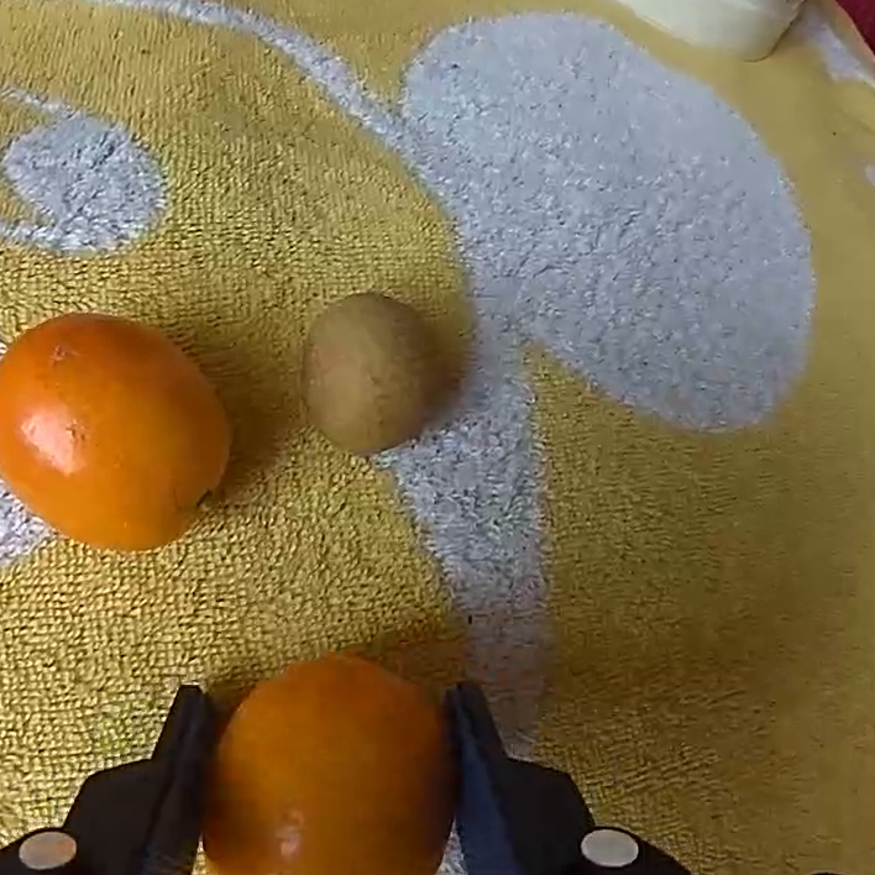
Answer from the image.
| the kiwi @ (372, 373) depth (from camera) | 0.13 meters |
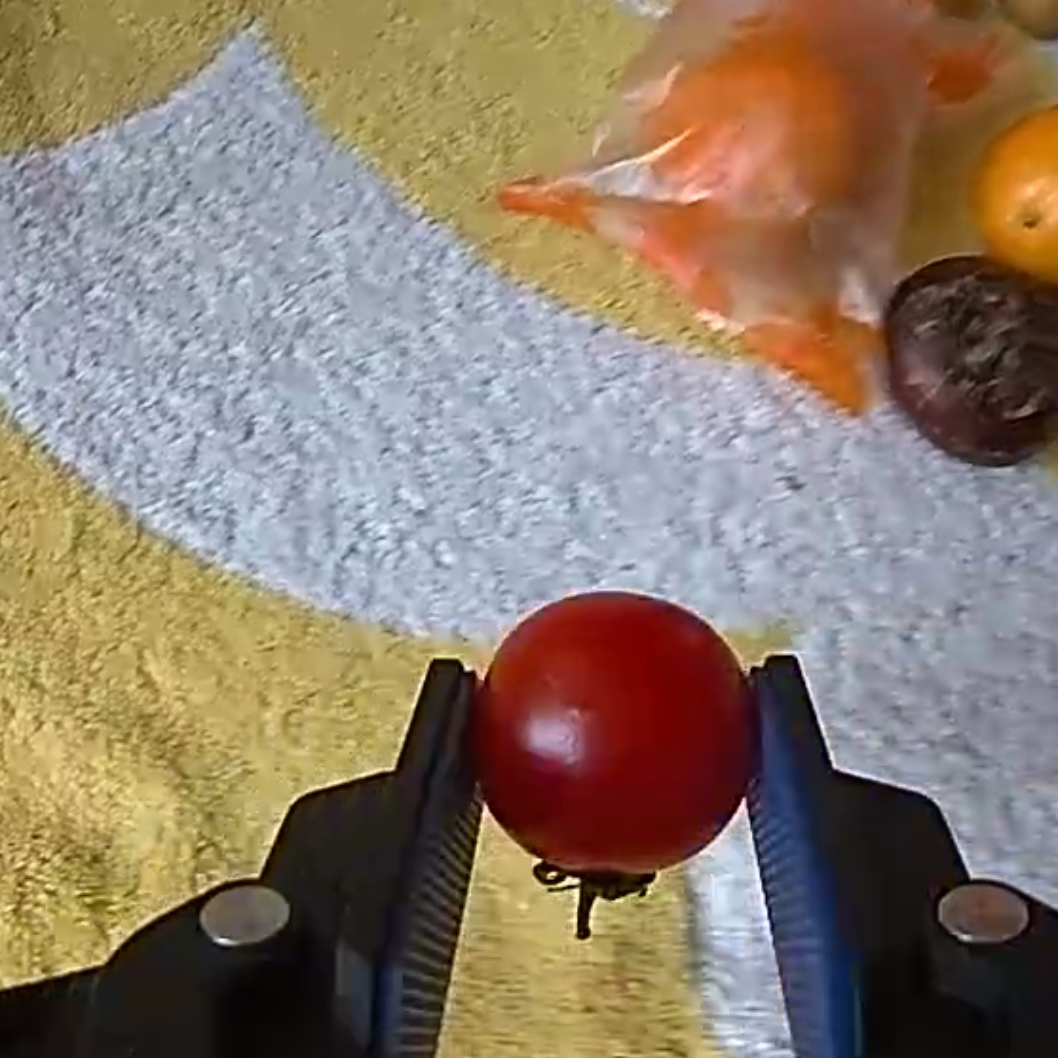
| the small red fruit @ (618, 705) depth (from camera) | 0.11 meters |
